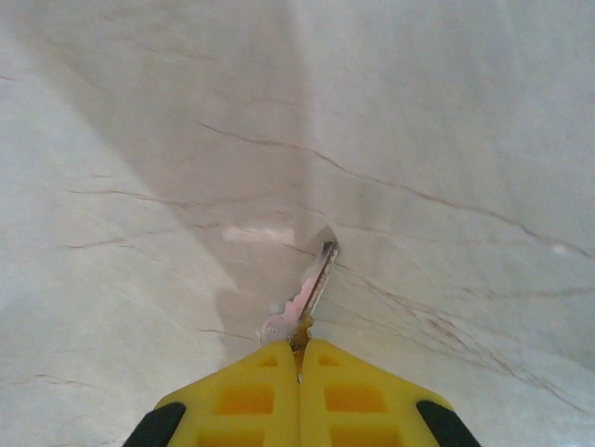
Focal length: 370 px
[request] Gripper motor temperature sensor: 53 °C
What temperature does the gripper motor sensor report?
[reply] It reports 53 °C.
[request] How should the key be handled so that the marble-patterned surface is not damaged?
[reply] The key should be lifted clear of the surface before it is moved, so that its metal does not scratch it.
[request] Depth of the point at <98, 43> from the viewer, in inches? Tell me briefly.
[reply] Its depth is about 3.3 inches.
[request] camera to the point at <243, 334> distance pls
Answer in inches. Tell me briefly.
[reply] 4.2 inches or so.
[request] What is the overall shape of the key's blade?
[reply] The blade is long and narrow.
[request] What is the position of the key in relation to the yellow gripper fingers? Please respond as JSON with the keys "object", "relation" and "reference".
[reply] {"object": "key", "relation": "between the tips of", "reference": "yellow gripper fingers"}
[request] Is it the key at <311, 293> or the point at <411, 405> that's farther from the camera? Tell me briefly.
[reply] The key at <311, 293> sits farther back.
